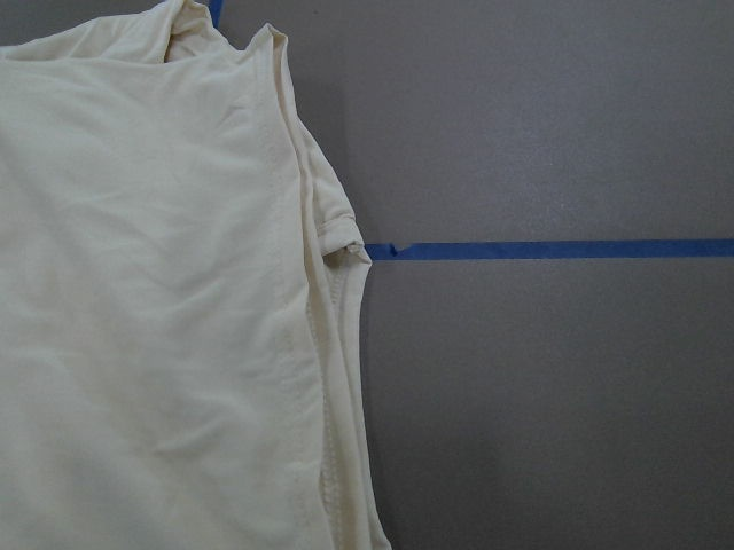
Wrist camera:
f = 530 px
Prompt: Camera-to-spot at pixel (431, 401) range (cm)? Roughly is fine. Tell me briefly.
Response: Roughly 25cm from the viewpoint.

Prompt: Looking at this photo, what's the depth of the spot at pixel (354, 169) (cm)? Roughly is fine. Answer in a sentence.
Response: It's roughly 31cm from the lens.

Prompt: i need the depth for the spot at pixel (273, 179)
In cm, please. Roughly is fine. Tell me briefly.
Response: Roughly 31cm.

Prompt: Please determine whether the spot at pixel (162, 510) is closer to the camera than the spot at pixel (460, 164).
Response: Yes.

Prompt: Estimate how far from the lens the spot at pixel (520, 159) is. In cm, please. Roughly is fine. Tell me briefly.
Response: 30cm or so.

